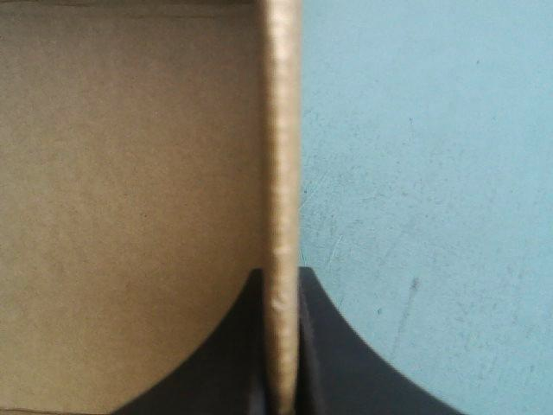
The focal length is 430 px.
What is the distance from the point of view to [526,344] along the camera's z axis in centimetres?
35.1

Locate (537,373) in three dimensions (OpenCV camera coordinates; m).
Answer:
(0.211, 0.150, 0.346)

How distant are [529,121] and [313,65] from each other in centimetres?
20.3

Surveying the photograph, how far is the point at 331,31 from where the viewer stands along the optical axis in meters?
0.405

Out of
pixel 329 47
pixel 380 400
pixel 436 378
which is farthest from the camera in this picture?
pixel 329 47

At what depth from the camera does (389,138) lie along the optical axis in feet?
1.262

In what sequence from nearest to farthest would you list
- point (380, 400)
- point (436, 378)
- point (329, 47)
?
1. point (380, 400)
2. point (436, 378)
3. point (329, 47)

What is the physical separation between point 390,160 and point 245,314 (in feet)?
1.026

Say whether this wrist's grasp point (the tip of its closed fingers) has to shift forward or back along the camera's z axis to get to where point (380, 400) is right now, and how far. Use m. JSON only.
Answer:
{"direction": "back", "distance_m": 0.060}

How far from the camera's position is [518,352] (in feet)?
1.147

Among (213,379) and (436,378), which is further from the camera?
(436,378)

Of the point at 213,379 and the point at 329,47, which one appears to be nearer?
the point at 213,379

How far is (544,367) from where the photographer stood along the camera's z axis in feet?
1.140

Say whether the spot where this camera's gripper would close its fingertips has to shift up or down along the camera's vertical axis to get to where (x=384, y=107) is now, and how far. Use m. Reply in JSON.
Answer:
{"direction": "up", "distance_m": 0.105}

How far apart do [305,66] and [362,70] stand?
0.053 m

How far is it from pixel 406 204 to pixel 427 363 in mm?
130

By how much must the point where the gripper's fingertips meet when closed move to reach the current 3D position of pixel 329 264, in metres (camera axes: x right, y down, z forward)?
(0.044, 0.033, 0.239)

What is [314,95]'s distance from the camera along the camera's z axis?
0.391 meters

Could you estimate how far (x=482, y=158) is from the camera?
383mm

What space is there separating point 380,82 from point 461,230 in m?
0.150

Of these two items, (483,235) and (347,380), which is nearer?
(347,380)

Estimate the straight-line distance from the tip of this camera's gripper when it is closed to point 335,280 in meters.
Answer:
0.245

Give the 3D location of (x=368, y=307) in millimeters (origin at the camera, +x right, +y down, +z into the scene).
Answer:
(77, 99, 354)

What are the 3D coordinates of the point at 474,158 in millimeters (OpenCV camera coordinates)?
(177, -26, 383)

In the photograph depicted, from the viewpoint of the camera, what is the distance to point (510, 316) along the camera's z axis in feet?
1.166

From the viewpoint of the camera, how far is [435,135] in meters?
0.387

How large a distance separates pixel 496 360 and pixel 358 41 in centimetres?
30.1
